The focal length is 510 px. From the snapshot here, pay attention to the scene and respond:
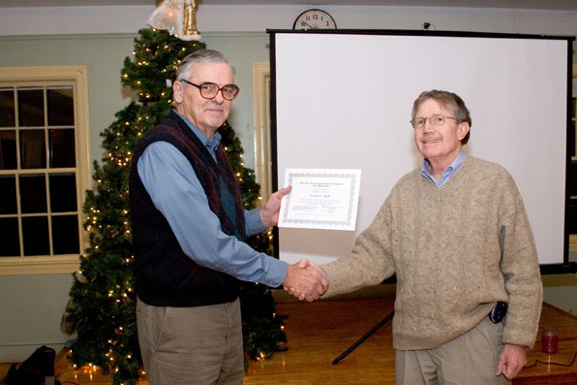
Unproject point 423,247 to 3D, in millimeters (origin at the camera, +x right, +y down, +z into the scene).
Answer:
(457, 187, 1696)

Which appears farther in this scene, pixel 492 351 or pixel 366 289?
pixel 366 289

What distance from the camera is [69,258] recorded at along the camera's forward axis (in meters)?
4.30

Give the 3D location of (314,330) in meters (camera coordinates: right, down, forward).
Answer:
(0.19, 1.01, 3.68)

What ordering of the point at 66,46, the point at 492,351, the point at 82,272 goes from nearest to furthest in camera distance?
1. the point at 492,351
2. the point at 82,272
3. the point at 66,46

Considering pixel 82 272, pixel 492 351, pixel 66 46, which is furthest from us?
pixel 66 46

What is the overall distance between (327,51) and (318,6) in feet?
4.88

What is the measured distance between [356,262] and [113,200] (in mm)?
1597

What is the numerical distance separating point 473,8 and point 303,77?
2.31m

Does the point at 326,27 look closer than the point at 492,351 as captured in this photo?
No

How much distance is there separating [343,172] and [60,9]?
334cm

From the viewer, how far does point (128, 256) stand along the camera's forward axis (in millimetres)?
2924

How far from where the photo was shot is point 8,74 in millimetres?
4230

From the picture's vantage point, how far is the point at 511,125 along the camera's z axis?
312 cm

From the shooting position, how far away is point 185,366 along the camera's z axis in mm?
1668

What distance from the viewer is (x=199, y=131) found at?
1.81m

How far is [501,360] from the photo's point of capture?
64.9 inches

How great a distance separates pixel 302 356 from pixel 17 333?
2614 millimetres

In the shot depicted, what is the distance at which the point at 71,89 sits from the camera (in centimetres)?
440

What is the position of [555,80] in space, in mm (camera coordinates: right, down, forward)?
(1671, -702, 3161)

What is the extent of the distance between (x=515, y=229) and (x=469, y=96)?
167 cm

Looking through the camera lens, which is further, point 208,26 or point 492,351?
point 208,26

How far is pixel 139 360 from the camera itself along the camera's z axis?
2832 millimetres
